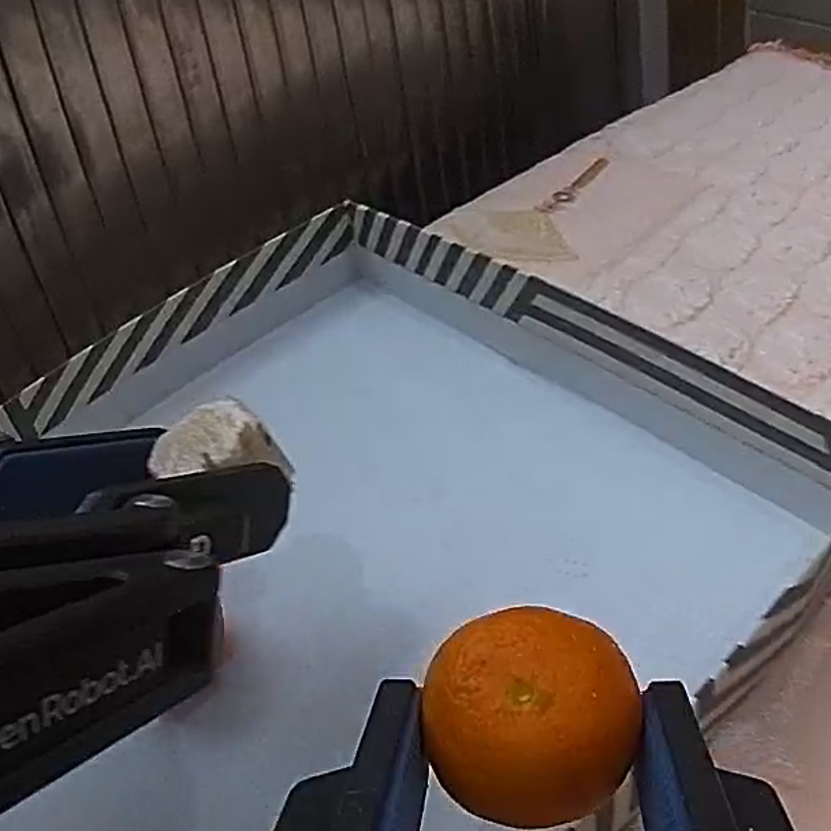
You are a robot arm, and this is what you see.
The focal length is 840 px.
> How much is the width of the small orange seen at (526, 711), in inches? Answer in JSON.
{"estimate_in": 1.2}
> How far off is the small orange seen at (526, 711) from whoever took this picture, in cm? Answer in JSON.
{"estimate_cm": 10.8}
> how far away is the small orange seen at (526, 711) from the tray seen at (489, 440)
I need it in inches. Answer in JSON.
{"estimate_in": 6.2}
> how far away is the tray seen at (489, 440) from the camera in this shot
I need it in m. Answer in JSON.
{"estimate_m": 0.259}
